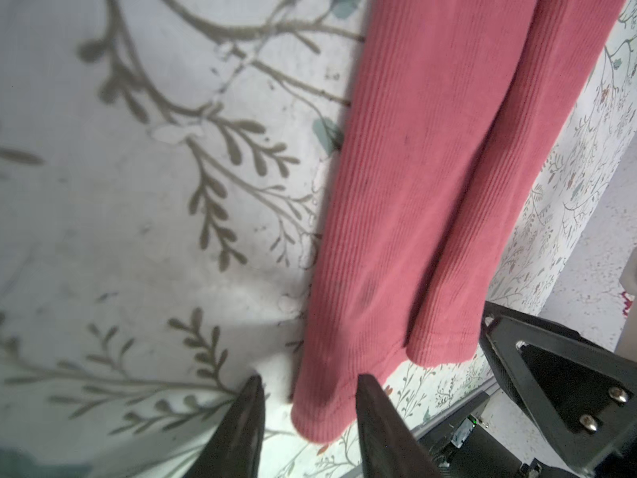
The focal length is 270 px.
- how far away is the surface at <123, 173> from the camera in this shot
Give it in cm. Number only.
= 5.2
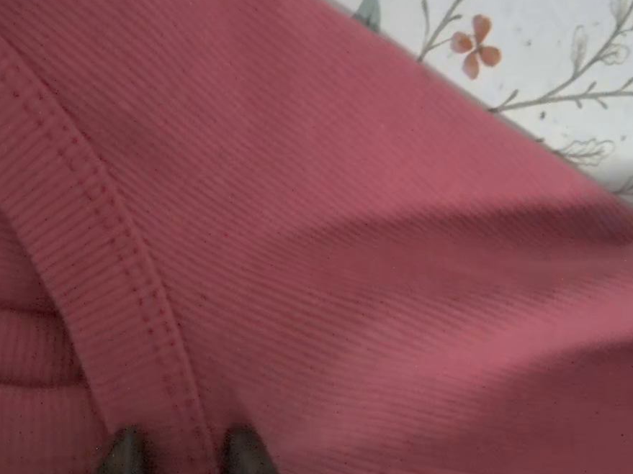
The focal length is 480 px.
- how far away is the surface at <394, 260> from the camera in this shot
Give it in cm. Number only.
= 11.6
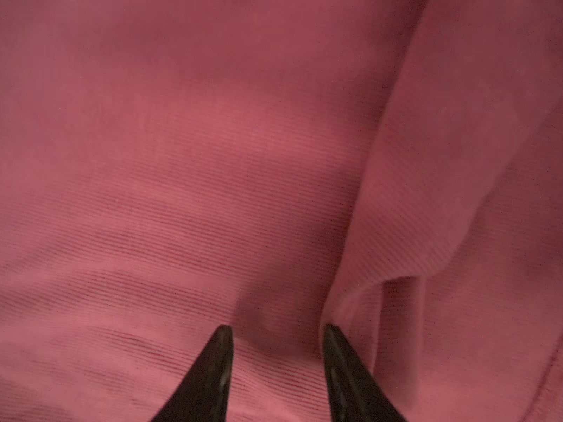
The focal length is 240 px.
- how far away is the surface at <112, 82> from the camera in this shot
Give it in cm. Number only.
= 8.7
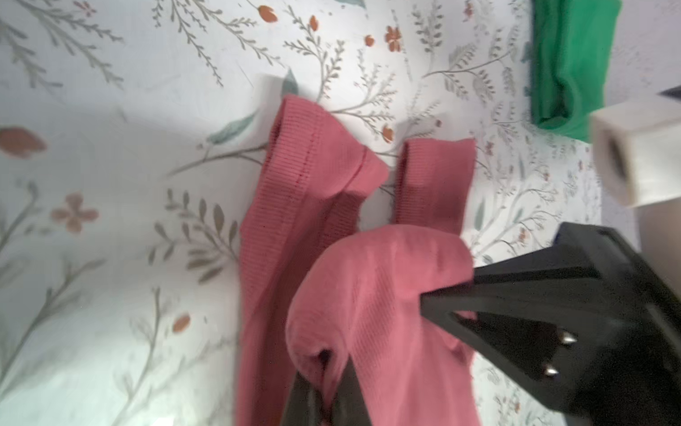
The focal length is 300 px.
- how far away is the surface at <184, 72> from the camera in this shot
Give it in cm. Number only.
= 12.1
